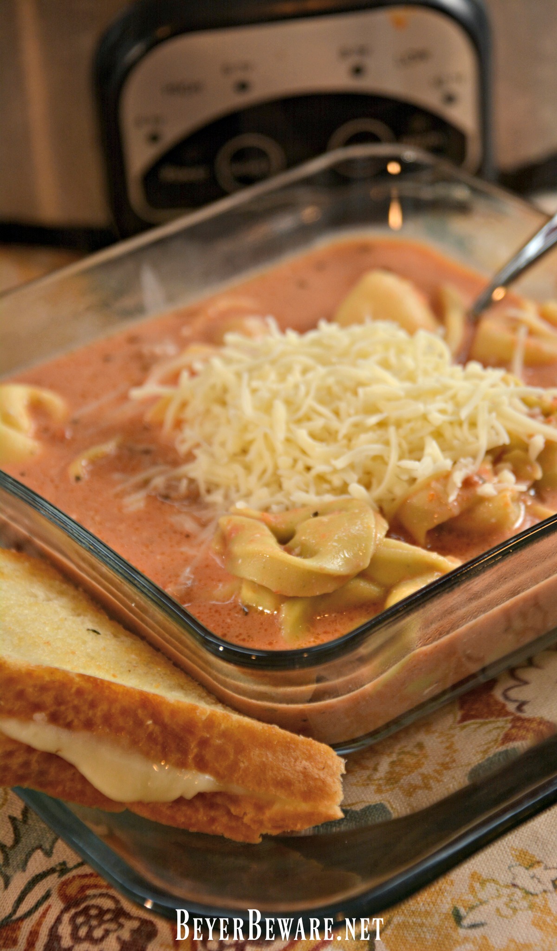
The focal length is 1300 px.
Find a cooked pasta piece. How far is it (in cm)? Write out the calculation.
Location: (304, 550)
Opposite edges: (222, 556), (376, 539)
Size in the image = √((376 - 222)² + (556 - 539)²) = 155 px
True size ≈ 3.7 cm
Distance from the camera = focal length × true size / size in the image = 1300 × 3.7 / 155 = 31.0 cm
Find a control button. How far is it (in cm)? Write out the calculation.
Location: (248, 161)
Opposite edges: (215, 173), (281, 147)
Size in the image = √((281 - 215)² + (173 - 147)²) = 71 px
True size ≈ 2.6 cm
Distance from the camera = focal length × true size / size in the image = 1300 × 2.6 / 71 = 47.6 cm
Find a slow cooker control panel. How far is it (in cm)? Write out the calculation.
Location: (293, 101)
Opposite edges: (122, 135), (476, 64)
Size in the image = √((476 - 122)² + (135 - 64)²) = 361 px
True size ≈ 12.6 cm
Distance from the camera = focal length × true size / size in the image = 1300 × 12.6 / 361 = 45.4 cm
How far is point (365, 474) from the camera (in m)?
0.333
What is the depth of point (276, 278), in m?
0.450
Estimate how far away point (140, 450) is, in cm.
36.9
